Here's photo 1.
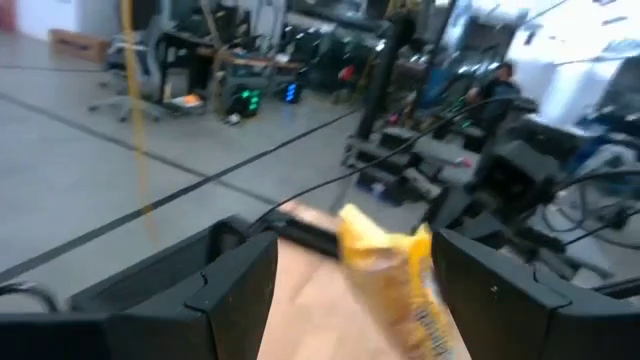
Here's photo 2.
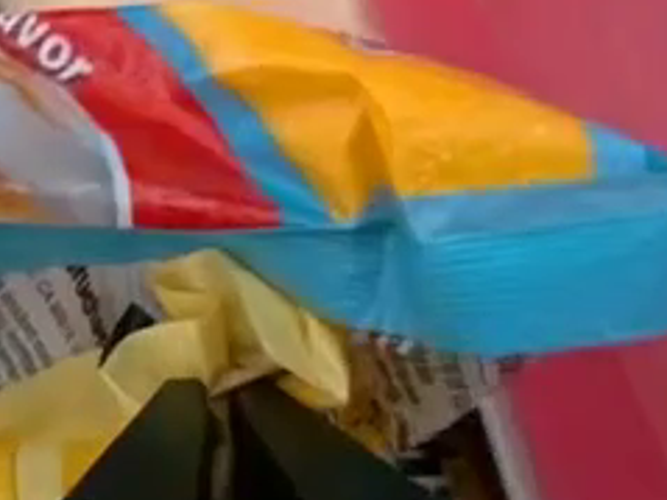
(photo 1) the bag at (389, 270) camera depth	0.24 m.
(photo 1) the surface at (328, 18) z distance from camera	5.41 m.
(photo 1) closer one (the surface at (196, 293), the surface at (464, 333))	The surface at (196, 293).
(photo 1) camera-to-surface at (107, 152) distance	2.70 m.
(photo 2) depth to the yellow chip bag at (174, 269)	0.11 m.
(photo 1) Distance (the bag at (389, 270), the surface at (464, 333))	0.16 m.
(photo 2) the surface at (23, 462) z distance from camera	0.11 m.
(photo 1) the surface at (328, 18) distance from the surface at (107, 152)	4.15 m.
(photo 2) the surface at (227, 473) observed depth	0.10 m.
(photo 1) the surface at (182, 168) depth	2.84 m.
